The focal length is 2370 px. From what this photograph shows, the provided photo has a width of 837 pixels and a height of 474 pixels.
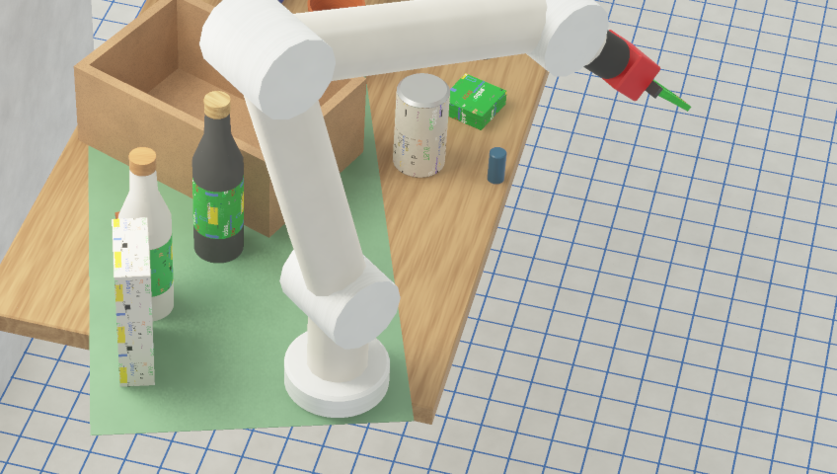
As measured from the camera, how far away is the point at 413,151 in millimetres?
2947

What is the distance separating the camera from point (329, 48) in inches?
90.01

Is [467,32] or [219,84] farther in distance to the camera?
[219,84]

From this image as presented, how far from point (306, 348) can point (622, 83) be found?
1.538 ft

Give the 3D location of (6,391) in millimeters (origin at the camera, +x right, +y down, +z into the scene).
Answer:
(-655, 246, 3773)

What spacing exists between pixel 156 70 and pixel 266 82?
2.739 feet

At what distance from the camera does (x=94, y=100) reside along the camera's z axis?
115.48 inches

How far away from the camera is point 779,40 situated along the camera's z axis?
4.533m

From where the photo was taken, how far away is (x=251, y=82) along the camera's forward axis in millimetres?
2265

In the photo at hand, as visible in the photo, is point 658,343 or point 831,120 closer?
point 658,343

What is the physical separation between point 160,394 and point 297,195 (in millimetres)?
381

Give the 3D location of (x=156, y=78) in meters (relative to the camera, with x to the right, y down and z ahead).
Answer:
(-0.339, -0.205, 3.073)

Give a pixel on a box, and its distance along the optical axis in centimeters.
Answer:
[475,101], 305.8 centimeters

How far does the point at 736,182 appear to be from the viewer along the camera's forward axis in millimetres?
4228

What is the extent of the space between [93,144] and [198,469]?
2.749 ft

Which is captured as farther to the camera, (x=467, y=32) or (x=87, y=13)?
(x=87, y=13)

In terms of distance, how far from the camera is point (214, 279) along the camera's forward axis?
282.8cm

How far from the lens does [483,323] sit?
3.937m
